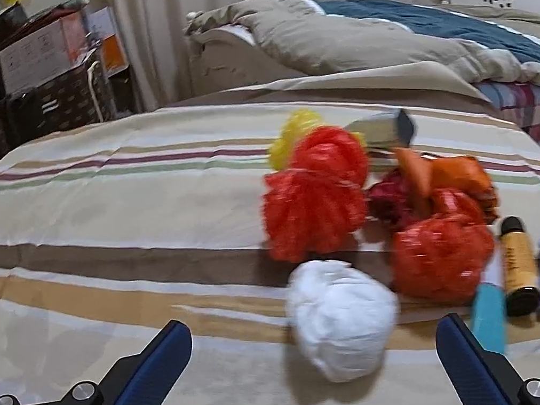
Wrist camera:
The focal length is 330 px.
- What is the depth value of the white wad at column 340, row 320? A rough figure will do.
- Roughly 13 cm from the viewpoint.
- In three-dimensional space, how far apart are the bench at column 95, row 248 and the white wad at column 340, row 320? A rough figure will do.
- I'd say 19 cm.
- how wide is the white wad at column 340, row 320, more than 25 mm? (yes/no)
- Yes
